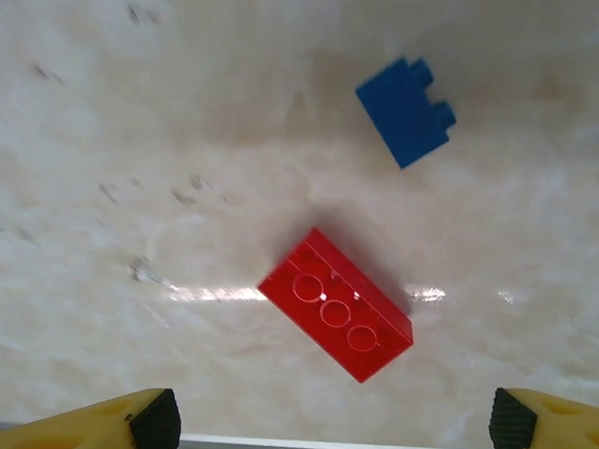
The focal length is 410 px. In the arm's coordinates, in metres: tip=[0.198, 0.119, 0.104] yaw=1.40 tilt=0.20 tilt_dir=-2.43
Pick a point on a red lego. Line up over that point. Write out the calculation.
Red lego: pixel (335, 304)
Spot straight below the gripper: (367, 261)
Gap right in the picture: about -0.011 m
Gap up in the picture: about -0.012 m
Picture right, in the arm's axes = (cos(yaw), sin(yaw)) = (cos(1.40), sin(1.40)) = (0.170, 0.985)
Picture up, in the arm's axes = (-sin(yaw), cos(yaw)) = (-0.985, 0.170)
Move = gap right * picture right + gap up * picture up = -0.011 * (0.170, 0.985) + (-0.012) * (-0.985, 0.170) = (0.010, -0.013) m
New position = tip + move = (0.198, 0.119) + (0.010, -0.013) = (0.208, 0.106) m
Length of the move = sqrt(0.010^2 + (-0.013)^2) = 0.016 m
Lined up before the move (within 0.02 m)? 0.016 < 0.02, so yes
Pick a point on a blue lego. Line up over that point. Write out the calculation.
Blue lego: pixel (406, 109)
Spot straight below the gripper: (367, 261)
Gap right in the picture: about 0.014 m
Gap up in the picture: about 0.064 m
Picture right, in the arm's axes = (cos(yaw), sin(yaw)) = (cos(1.40), sin(1.40)) = (0.170, 0.985)
Picture up, in the arm's axes = (-sin(yaw), cos(yaw)) = (-0.985, 0.170)
Move = gap right * picture right + gap up * picture up = 0.014 * (0.170, 0.985) + 0.064 * (-0.985, 0.170) = (-0.061, 0.025) m
New position = tip + move = (0.198, 0.119) + (-0.061, 0.025) = (0.137, 0.144) m
Length of the move = sqrt((-0.061)^2 + 0.025^2) = 0.066 m
Lined up before the move (within 0.02 m)? 0.066 >= 0.02, so no
